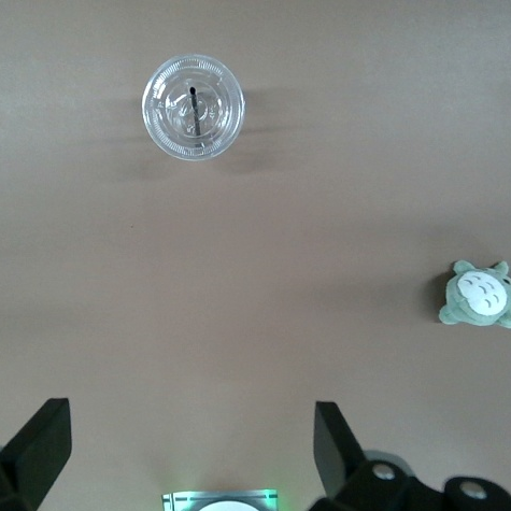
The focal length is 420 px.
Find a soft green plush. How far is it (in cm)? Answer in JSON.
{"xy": [483, 298], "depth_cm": 53.3}
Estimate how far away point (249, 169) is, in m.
0.557
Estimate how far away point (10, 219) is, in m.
0.576
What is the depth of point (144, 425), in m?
0.663
